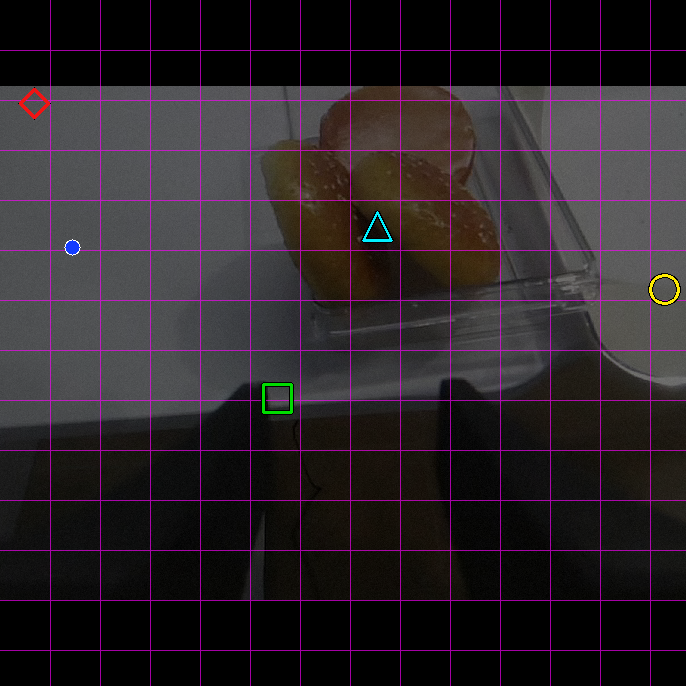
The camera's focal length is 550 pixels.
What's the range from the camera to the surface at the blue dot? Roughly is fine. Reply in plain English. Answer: The depth is 0.34 m.
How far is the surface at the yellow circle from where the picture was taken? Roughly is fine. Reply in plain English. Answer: Looks like 0.30 m.
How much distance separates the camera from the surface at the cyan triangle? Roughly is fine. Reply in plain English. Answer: About 0.24 m from the camera.
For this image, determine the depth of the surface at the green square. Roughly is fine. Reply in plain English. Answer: The depth is 0.28 m.
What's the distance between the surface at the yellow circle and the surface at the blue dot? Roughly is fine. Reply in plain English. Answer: My estimate is 0.34 m.
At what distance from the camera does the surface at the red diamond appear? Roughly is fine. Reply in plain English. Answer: Maybe 0.41 m.
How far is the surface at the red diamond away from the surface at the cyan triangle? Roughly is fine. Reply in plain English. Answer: Roughly 0.33 m in a straight line.
